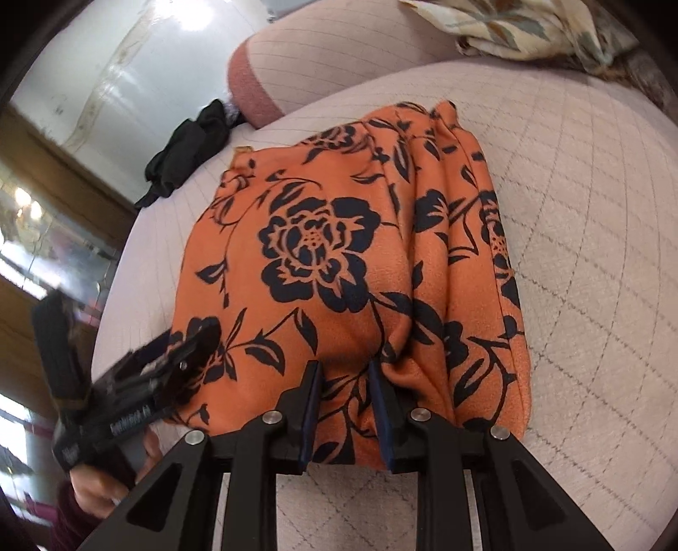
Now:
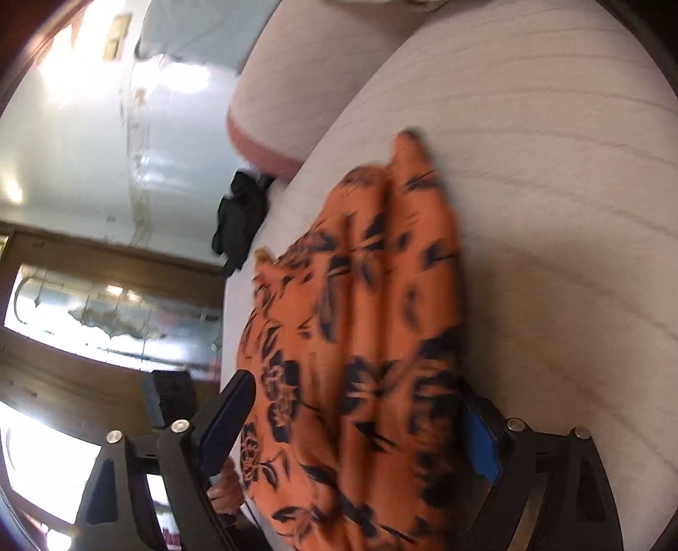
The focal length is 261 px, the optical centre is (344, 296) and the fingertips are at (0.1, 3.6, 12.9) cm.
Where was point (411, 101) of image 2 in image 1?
[435, 96]
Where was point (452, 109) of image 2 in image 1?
[474, 110]
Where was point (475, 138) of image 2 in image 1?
[486, 128]
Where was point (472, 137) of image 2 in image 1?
[484, 127]
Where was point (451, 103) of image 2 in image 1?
[473, 107]
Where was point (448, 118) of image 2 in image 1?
[470, 113]
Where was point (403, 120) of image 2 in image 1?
[427, 102]
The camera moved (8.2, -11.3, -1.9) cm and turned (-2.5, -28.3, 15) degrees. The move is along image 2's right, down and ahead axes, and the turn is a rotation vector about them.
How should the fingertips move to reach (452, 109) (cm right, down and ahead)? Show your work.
Match in image 1: (474, 110)
Lens distortion: too large to triangulate
Depth: about 13.9 cm
Right of the camera: about 7.8 cm
Down from the camera: about -13.5 cm
From the fingertips = (right, down, depth) - fingertips = (7.8, -13.5, 13.9) - (0.1, 3.6, 12.9) = (7.7, -17.1, 1.0) cm
Would closing now pinch that exact spot? no
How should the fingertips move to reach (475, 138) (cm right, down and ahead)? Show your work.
Match in image 1: (486, 128)
Lens distortion: too large to triangulate
Depth: about 11.9 cm
Right of the camera: about 7.8 cm
Down from the camera: about -9.4 cm
From the fingertips = (right, down, depth) - fingertips = (7.8, -9.4, 11.9) - (0.1, 3.6, 12.9) = (7.7, -13.0, -1.0) cm
Would closing now pinch that exact spot? no
